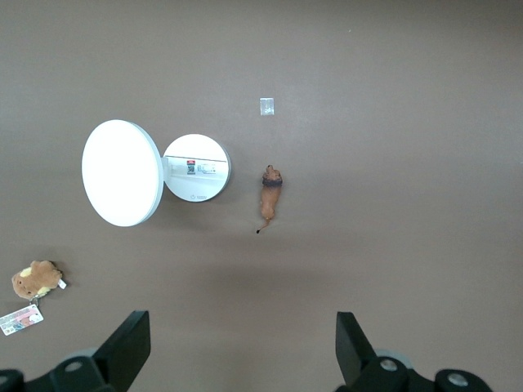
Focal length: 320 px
<question>Lateral offset direction of the white round-based stand @ (124, 171) relative to the TCP: left or right?</question>
<answer>left</answer>
<question>On the wrist camera, does the arm need to shift up or down to be pointed dead at the white round-based stand @ (124, 171)?</question>
<answer>Direction: up.</answer>
<question>How far must I push the gripper forward so the fingertips line up with the white round-based stand @ (124, 171)? Answer in cm. A rough figure will do.</question>
<answer>19 cm more.</answer>
